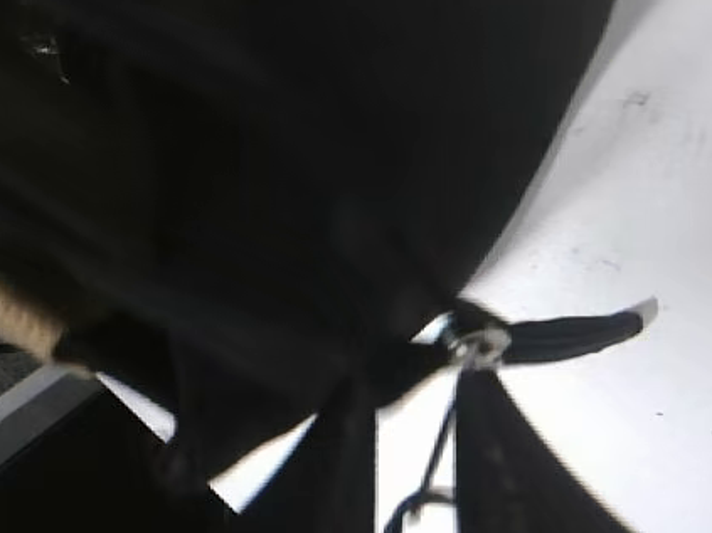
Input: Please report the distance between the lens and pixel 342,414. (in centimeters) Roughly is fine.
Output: 10 cm
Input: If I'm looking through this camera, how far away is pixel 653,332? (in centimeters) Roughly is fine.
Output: 28 cm
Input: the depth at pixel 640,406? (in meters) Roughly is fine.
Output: 0.29 m
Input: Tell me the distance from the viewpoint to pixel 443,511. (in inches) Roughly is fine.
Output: 13 in
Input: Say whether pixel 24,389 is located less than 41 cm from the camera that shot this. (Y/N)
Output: N
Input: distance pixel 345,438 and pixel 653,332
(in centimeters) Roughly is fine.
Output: 21 cm
